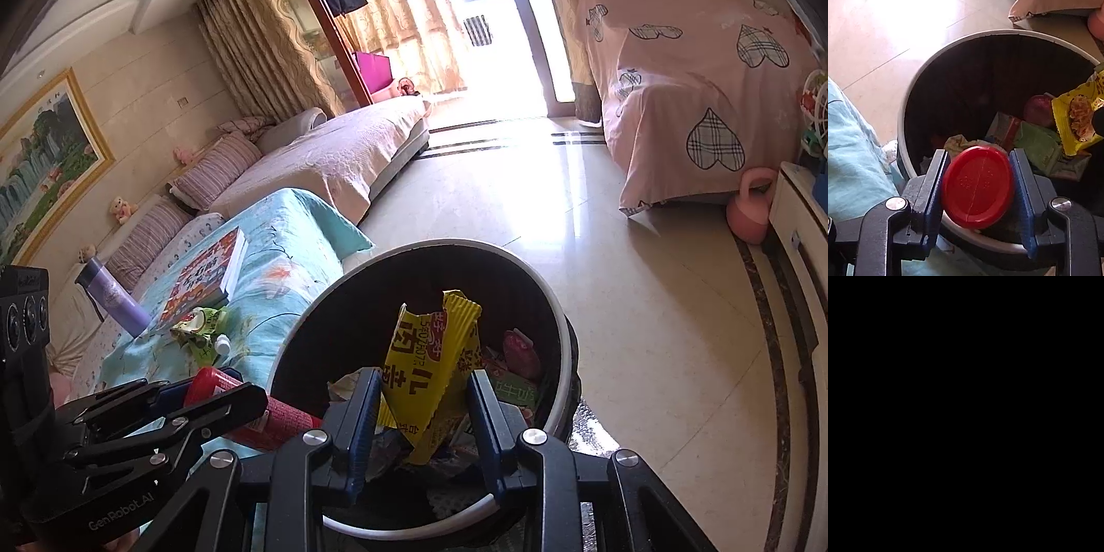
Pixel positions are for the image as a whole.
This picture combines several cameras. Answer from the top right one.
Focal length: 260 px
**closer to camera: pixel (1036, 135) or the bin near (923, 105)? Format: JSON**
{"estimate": "bin near (923, 105)"}

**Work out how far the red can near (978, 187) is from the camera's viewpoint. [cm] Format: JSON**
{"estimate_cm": 10.7}

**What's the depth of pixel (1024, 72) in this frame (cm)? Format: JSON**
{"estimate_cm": 27.1}

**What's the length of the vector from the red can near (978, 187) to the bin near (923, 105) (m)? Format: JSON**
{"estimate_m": 0.125}

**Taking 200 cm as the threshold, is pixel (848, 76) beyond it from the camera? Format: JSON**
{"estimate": false}

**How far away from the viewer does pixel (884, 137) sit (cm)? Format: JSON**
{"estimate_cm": 76.5}

